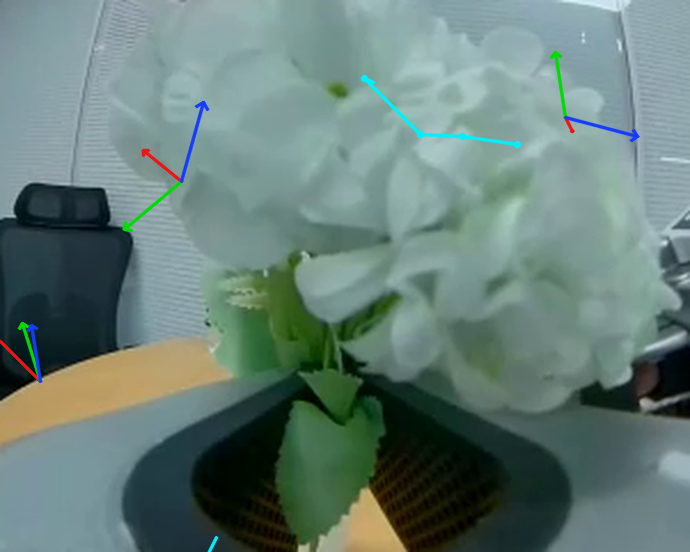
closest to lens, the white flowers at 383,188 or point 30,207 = white flowers at 383,188
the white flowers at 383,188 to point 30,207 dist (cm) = 145.9
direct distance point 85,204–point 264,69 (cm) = 140.0
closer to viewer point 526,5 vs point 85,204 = point 526,5
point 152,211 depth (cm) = 119.3
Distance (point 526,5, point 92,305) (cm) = 188.4
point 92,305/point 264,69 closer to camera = point 264,69
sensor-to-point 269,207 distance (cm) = 9.1
